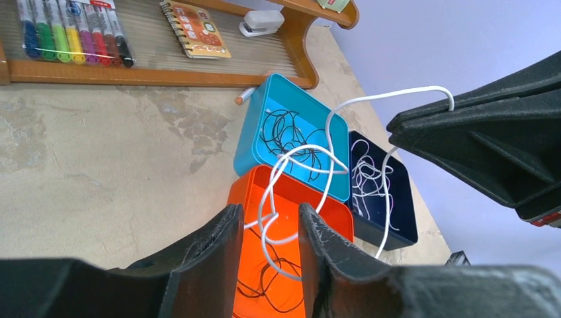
### Down or up: in the picture, where is the orange tray seen at x=295, y=193 compared with the blue tray seen at x=277, y=95?
down

### Would the orange tray seen at x=295, y=193 need to move right or left in this photo to end up aligned with the gripper?
left

